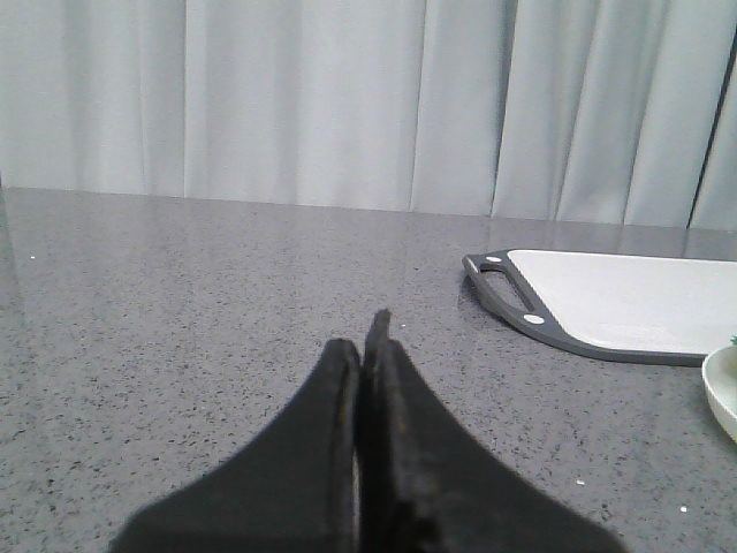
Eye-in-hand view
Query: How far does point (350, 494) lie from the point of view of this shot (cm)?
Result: 7.7cm.
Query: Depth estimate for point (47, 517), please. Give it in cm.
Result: 22.5cm.
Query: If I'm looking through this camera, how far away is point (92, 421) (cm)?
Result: 28.7cm.
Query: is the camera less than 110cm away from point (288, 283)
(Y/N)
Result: Y.
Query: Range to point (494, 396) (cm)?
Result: 33.2cm.
